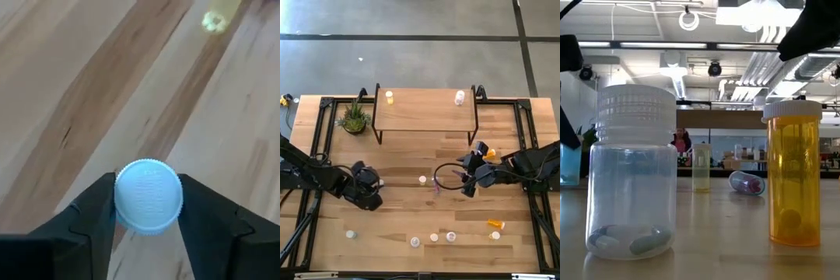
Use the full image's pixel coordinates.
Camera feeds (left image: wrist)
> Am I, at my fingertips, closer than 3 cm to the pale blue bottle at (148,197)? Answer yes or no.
yes
